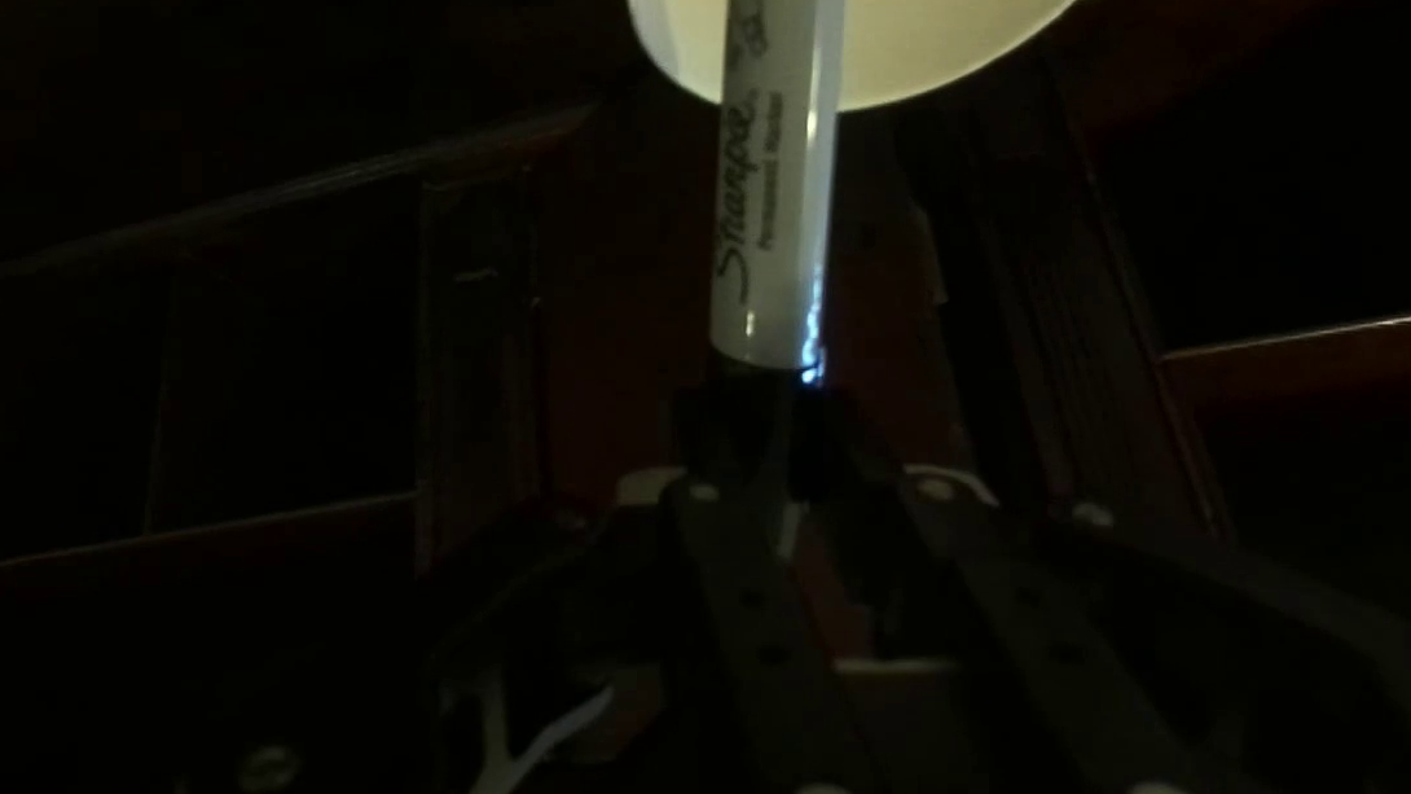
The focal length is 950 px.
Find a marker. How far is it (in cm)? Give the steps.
Location: (783, 122)
Opposite edges: (722, 111), (837, 118)
Size in the image = √((837 − 722)² + (118 − 111)²) = 115 px
Physical size ≈ 1.7 cm
Depth = focal length × physical size ÷ size in the image = 950 × 1.7 ÷ 115 = 14.0 cm
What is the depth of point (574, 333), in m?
0.347
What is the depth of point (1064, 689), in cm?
8.0
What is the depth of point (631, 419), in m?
0.324
